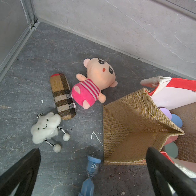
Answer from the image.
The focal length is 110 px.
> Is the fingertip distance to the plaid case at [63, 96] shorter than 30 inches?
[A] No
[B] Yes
B
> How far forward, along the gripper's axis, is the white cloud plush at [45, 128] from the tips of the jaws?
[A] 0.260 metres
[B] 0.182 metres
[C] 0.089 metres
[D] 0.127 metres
B
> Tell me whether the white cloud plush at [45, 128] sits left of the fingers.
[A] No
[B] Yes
B
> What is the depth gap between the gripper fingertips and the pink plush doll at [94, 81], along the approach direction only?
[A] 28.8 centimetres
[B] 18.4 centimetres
A
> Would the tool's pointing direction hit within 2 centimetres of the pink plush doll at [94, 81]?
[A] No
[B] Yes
A
